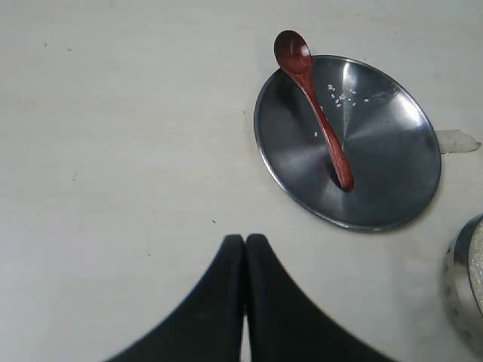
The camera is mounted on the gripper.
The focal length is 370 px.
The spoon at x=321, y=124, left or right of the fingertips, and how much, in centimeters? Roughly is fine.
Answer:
Right 8cm.
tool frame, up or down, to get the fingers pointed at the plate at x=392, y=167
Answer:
Down.
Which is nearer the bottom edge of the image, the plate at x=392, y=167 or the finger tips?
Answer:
The finger tips.
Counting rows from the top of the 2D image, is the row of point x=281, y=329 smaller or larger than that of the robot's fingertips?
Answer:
Larger.
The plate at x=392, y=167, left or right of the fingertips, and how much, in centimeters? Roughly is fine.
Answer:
Right 15cm.
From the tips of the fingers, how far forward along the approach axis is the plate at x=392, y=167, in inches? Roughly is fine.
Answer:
10in.
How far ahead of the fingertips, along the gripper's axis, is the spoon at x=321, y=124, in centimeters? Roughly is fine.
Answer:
26cm.
